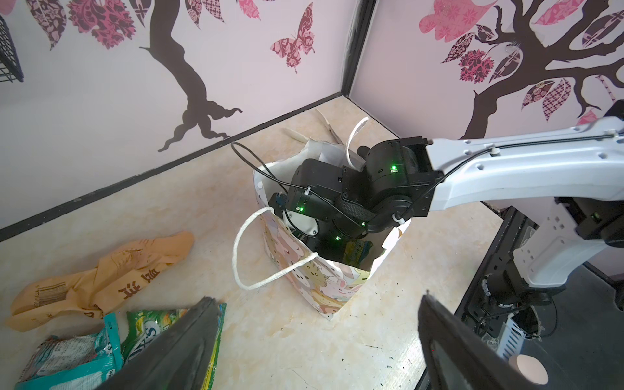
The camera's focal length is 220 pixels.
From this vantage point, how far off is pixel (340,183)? ~260 millimeters
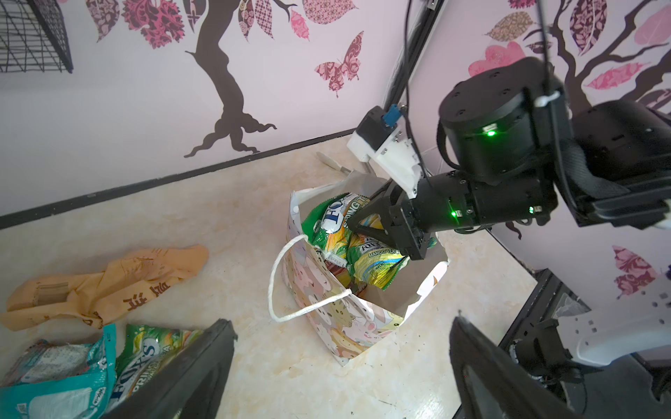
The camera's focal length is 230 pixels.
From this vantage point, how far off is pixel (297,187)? ~660 millimeters
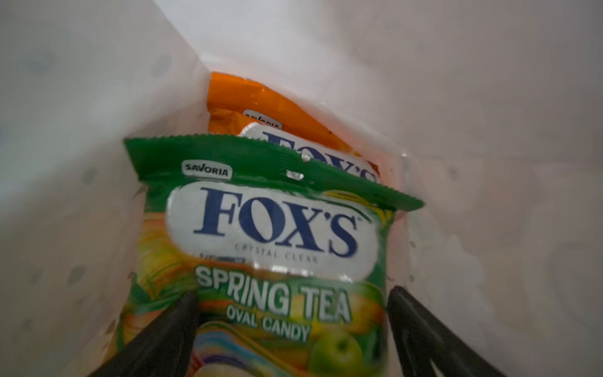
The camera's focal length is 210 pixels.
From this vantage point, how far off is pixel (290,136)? ~119 millimeters
